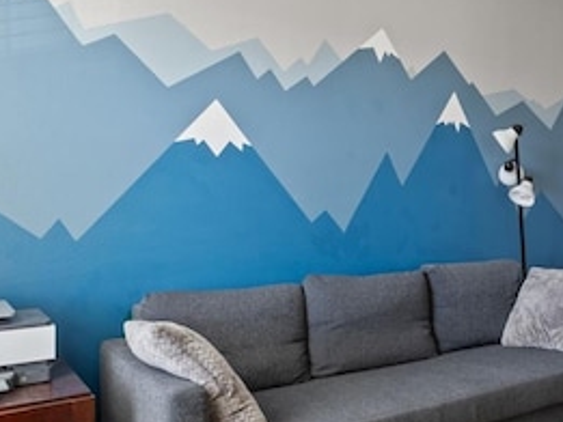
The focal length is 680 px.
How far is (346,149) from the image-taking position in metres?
3.42

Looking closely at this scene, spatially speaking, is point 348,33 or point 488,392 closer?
point 488,392

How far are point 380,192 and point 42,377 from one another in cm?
182

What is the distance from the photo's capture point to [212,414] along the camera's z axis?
2170mm

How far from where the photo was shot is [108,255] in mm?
2927

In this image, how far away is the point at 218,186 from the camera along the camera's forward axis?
10.3 ft

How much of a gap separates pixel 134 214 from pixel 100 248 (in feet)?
0.62

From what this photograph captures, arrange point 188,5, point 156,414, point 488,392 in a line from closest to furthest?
point 156,414
point 488,392
point 188,5

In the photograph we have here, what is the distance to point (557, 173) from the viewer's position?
165 inches

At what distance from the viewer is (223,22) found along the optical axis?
3.13 meters

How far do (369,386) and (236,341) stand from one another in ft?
1.84

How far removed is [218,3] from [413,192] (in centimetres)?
137

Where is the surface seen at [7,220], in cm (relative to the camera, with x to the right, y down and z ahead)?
(-97, 4, 277)

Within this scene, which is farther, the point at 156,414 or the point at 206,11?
the point at 206,11

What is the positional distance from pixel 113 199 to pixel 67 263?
0.30m

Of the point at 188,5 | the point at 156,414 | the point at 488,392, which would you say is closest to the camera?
the point at 156,414

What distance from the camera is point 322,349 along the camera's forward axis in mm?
2940

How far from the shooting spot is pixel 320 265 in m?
3.37

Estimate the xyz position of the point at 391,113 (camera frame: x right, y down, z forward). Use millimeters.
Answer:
(589, -519, 3556)

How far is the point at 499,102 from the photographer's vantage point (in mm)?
3931

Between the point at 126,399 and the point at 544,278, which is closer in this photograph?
the point at 126,399

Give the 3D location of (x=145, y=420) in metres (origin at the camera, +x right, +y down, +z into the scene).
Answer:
(-0.39, 0.64, 2.20)

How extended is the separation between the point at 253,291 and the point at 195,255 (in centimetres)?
32
